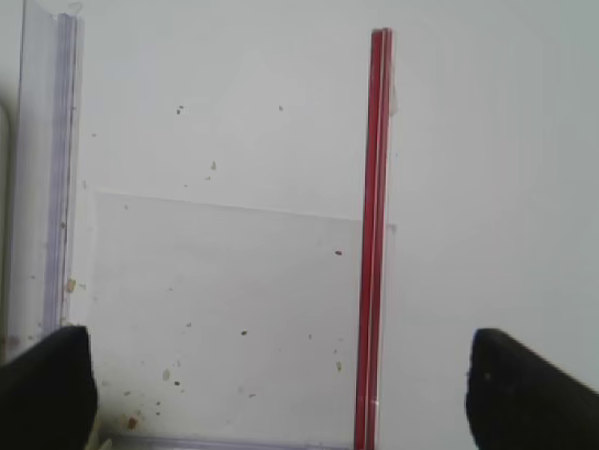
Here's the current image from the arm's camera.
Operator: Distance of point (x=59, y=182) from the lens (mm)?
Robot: 281 mm.
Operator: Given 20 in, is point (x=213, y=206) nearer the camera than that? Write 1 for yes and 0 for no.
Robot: 1
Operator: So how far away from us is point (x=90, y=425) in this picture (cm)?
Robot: About 11.6 cm from the camera.
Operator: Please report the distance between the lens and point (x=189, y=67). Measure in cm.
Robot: Roughly 28.0 cm.
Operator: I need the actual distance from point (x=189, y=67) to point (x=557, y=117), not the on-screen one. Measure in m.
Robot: Around 0.189 m, point to point.
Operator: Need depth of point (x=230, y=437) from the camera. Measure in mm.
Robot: It's 277 mm away.
